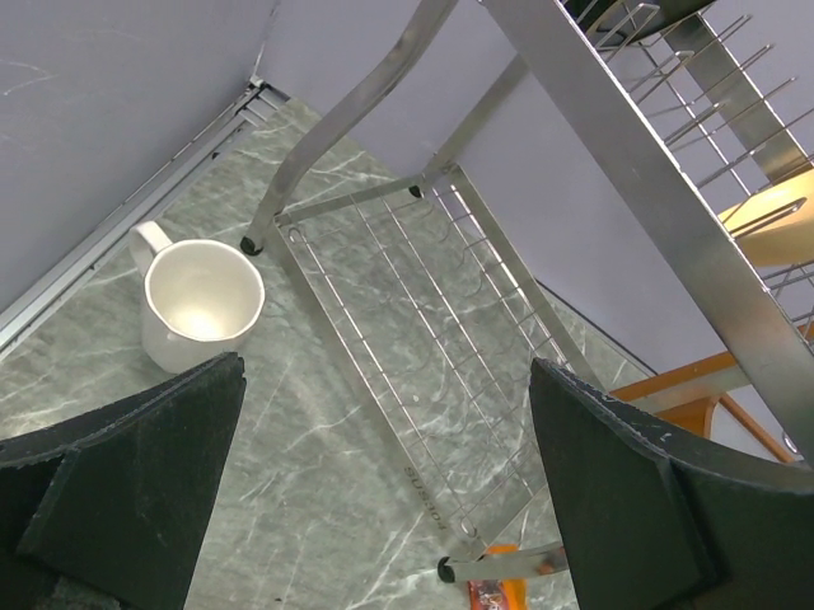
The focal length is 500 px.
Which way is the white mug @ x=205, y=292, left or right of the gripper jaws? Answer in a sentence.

With the gripper as reference, the white mug @ x=205, y=292 sits to the left.

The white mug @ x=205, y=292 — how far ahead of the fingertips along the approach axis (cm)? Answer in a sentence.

For the fingertips to be even with the white mug @ x=205, y=292, the arm must advance 18.7 centimetres.

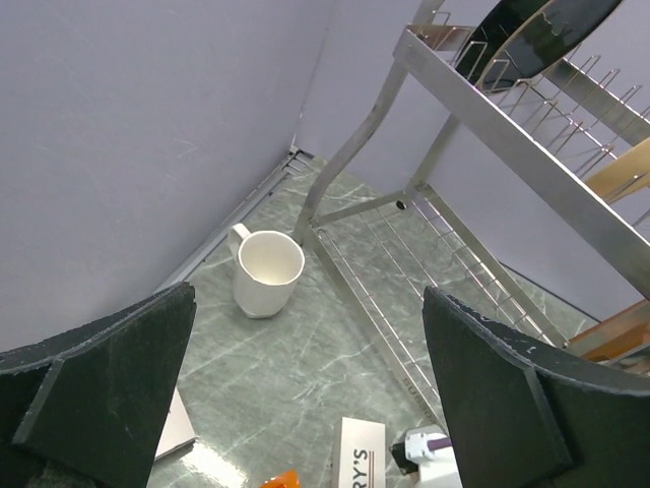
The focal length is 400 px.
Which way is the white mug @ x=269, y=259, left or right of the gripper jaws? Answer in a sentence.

With the gripper as reference, the white mug @ x=269, y=259 sits to the left.

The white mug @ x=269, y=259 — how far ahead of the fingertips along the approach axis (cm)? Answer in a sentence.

For the fingertips to be even with the white mug @ x=269, y=259, the arm must advance 24.7 centimetres.

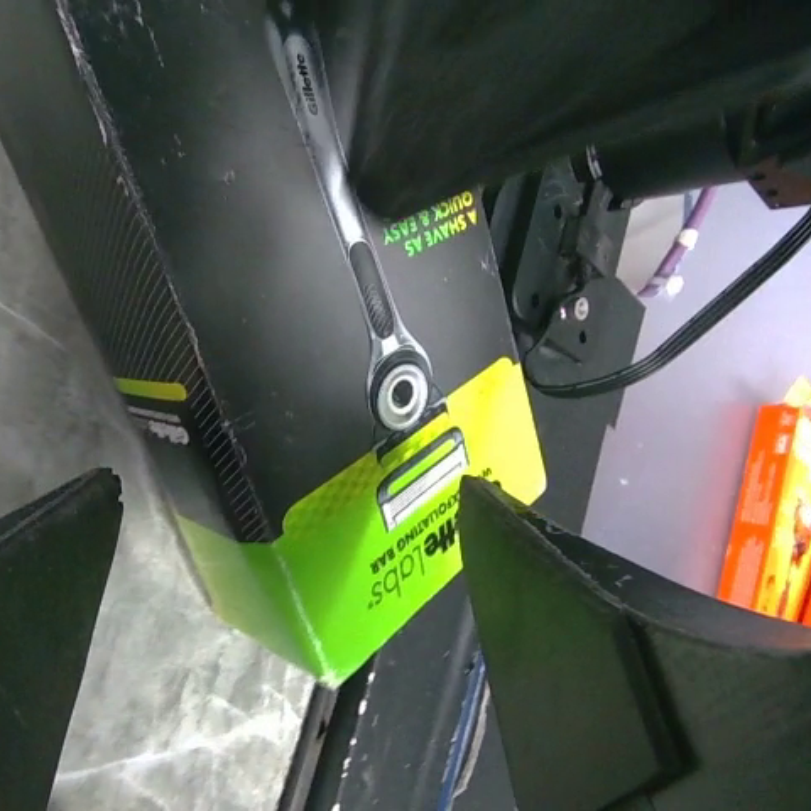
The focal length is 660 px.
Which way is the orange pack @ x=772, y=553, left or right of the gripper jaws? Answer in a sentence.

With the gripper as reference, the orange pack @ x=772, y=553 sits to the right.

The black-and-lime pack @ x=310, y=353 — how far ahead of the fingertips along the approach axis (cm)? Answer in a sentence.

For the fingertips to be even with the black-and-lime pack @ x=310, y=353, the arm must advance 2.1 centimetres.

